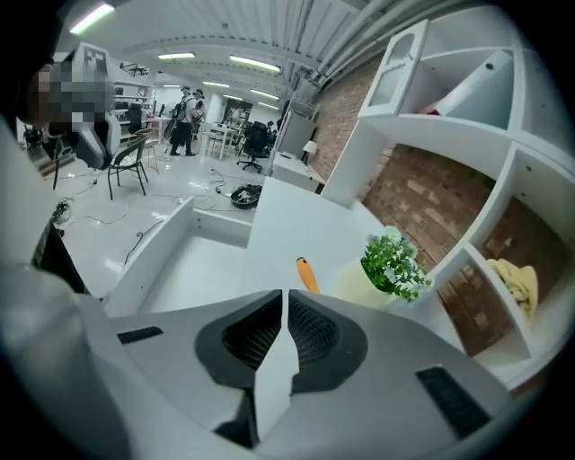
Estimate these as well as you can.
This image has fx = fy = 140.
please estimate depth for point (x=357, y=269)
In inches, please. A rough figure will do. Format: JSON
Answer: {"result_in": 11}
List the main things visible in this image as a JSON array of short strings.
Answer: ["gripper", "potted plant", "orange-handled object", "open drawer", "white shelving", "yellowish cloth", "brick wall", "chairs", "people in the background", "ceiling lights"]
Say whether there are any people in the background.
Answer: Yes, there are people standing.
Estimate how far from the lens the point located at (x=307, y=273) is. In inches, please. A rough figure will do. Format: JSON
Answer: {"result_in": 11}
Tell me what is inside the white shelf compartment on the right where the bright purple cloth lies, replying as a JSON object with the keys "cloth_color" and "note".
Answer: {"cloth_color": "yellowish", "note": "The cloth in the right-hand shelf compartment is yellowish, not bright purple."}
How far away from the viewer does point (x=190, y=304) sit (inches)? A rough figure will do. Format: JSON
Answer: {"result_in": 10}
